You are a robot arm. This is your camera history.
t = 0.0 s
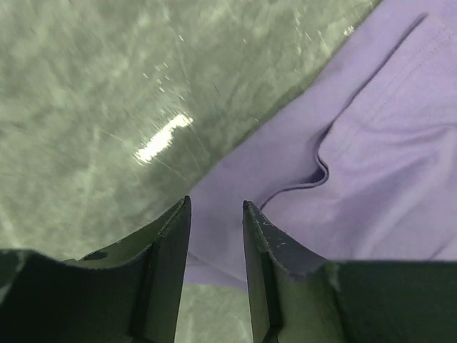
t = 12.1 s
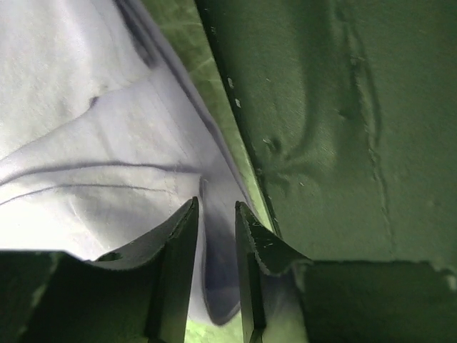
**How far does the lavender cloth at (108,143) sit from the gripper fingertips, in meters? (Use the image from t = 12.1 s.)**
0.075

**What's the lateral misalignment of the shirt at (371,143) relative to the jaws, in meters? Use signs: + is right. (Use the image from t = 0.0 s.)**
+0.102

